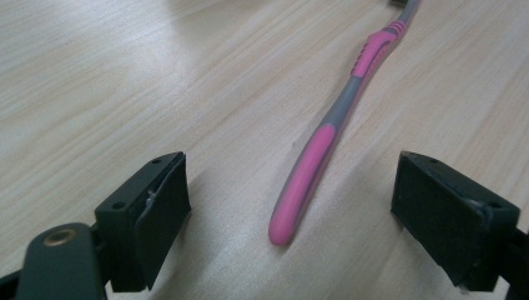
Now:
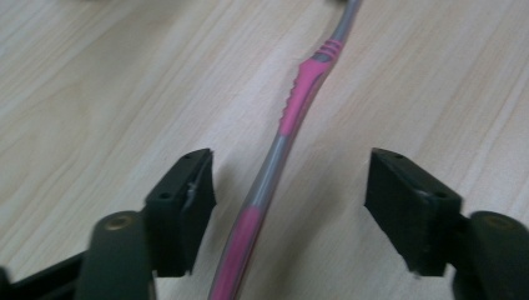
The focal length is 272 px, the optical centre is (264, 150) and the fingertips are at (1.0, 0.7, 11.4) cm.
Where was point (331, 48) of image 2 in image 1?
[397, 25]
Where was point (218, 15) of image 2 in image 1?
[297, 7]
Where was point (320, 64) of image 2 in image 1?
[388, 34]
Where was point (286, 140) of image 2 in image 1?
[358, 84]
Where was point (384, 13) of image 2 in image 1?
[438, 17]
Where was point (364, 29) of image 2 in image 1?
[421, 26]
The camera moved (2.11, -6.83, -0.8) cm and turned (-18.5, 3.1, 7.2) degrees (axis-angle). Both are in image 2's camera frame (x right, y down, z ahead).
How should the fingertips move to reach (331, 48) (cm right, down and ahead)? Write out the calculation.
Same point in image 1: (397, 25)
Lens distortion: small
With the camera's turn undone = (397, 25) rotated by (18.5, -3.1, -7.2) degrees = (384, -120)
Shift in y = -120 - 48 = -168 px
Pixels from centre = -120 - 150 = -270 px
Depth = (focal length × move down - pixels from centre × move ahead) / shift = (272 × (-6.83) - (-270) × (-0.8)) / (-168) = (-1857.76 - 216) / (-168) = -2073.76 / (-168) = 12.3 cm
Right of the camera = (x - centre x) × depth / focal length = (331 - 264) × 12.3 / 272 = 3.0 cm
Down from the camera = (y - centre y) × depth / focal length = (48 - 150) × 12.3 / 272 = -4.6 cm
Offset = (right, down, depth) - fingertips = (3.0, -4.6, 12.3) - (1.0, 0.7, 11.4) = (2.0, -5.3, 0.9) cm
Is that point where the fingertips would close? no
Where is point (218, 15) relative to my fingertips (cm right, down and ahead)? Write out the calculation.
Same point in image 1: (297, 7)
Lens distortion: small
With the camera's turn undone = (297, 7) rotated by (18.5, -3.1, -7.2) degrees = (259, -136)
Shift in y = -136 - 15 = -151 px
Pixels from centre = -136 - 150 = -286 px
Depth = (focal length × move down - pixels from centre × move ahead) / shift = (272 × (-6.83) - (-286) × (-0.8)) / (-151) = (-1857.76 - 228.8) / (-151) = -2086.56 / (-151) = 13.8 cm
Right of the camera = (x - centre x) × depth / focal length = (218 - 264) × 13.8 / 272 = -2.3 cm
Down from the camera = (y - centre y) × depth / focal length = (15 - 150) × 13.8 / 272 = -6.8 cm
Offset = (right, down, depth) - fingertips = (-2.3, -6.8, 13.8) - (1.0, 0.7, 11.4) = (-3.3, -7.5, 2.4) cm
Is that point where the fingertips would close? no
